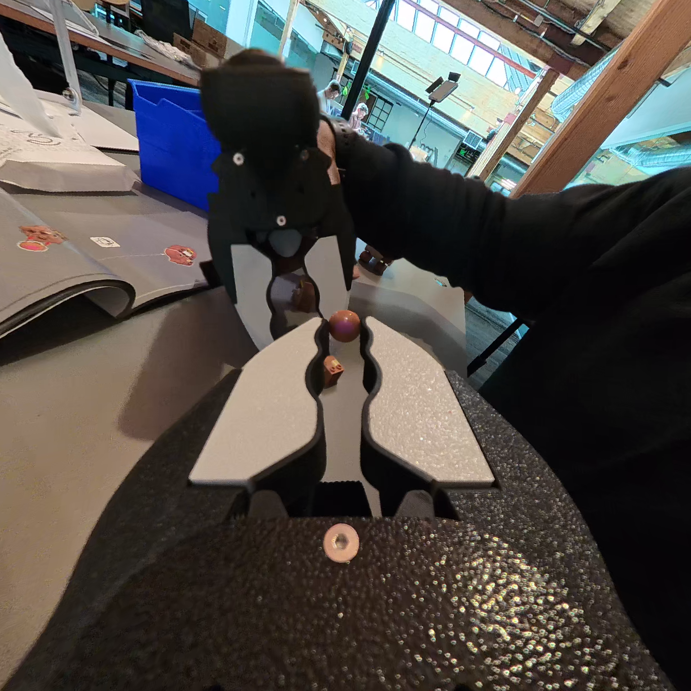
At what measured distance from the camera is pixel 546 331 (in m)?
0.31

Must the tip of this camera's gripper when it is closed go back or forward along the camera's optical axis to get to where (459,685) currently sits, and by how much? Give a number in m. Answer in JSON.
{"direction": "back", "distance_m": 0.107}

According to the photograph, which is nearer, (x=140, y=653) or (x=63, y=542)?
(x=140, y=653)

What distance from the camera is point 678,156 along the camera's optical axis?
3.53 metres

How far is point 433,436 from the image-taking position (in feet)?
0.24

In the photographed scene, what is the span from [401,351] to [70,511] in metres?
0.16

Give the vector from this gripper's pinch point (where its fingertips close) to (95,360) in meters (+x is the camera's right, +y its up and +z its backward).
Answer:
(-0.155, -0.020, -0.037)

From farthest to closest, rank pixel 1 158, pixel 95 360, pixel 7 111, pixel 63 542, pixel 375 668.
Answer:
pixel 7 111 → pixel 1 158 → pixel 95 360 → pixel 63 542 → pixel 375 668

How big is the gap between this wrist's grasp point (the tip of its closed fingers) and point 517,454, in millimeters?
93

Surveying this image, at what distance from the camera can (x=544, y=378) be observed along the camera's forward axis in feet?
0.95

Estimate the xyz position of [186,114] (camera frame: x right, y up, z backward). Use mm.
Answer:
(-174, 253, -319)

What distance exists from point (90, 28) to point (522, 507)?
7.430 feet

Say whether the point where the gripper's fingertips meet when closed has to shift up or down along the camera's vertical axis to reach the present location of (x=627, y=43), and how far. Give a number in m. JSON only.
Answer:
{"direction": "up", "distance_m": 1.228}

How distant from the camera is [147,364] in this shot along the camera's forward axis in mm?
194

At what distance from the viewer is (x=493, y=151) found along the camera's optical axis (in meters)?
4.91

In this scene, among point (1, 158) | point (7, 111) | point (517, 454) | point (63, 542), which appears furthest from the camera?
point (7, 111)

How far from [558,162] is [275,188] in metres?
1.78

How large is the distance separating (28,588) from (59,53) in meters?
2.06

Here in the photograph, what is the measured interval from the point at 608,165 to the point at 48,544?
6195mm

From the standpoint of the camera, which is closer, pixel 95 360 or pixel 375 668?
pixel 375 668

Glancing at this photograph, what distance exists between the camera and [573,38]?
158.10 inches

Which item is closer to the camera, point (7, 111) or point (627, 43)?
point (7, 111)

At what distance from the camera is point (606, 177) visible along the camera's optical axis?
410.5 centimetres

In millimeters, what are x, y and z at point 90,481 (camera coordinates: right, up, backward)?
(-121, -65, -138)

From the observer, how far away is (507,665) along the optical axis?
0.123ft

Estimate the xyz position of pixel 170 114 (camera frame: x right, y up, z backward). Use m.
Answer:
(-0.192, 0.254, -0.319)
